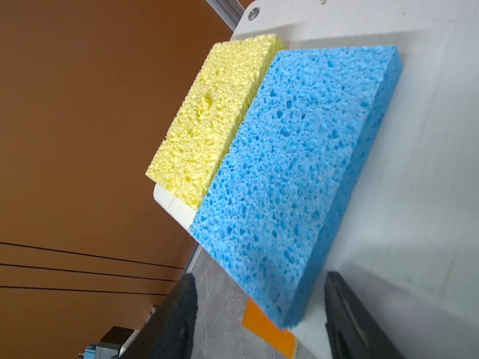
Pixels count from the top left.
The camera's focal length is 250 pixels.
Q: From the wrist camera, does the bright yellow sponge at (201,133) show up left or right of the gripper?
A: Left.
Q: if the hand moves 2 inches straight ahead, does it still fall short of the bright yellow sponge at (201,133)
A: Yes.
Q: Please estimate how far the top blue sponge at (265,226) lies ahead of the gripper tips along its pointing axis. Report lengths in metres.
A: 0.024 metres.
